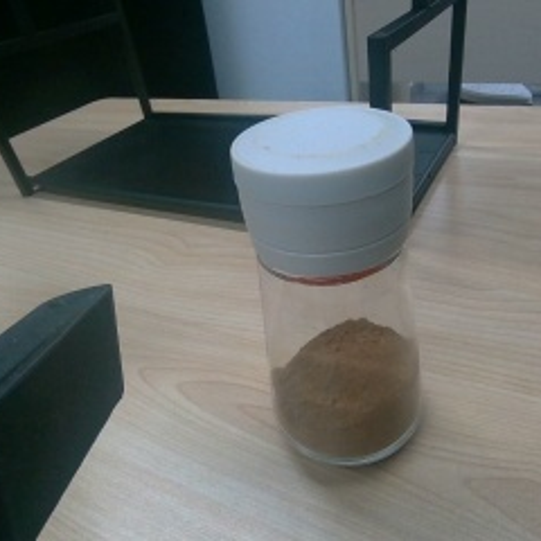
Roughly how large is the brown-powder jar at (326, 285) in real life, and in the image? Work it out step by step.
Actual size ~ 15.6 cm
Edges: (321, 109), (332, 463)
Size in the image = sqrt((332 - 321)**2 + (463 - 109)**2) = 354 px
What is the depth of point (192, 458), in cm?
25.2
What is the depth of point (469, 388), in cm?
26.7
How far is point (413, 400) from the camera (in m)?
0.232
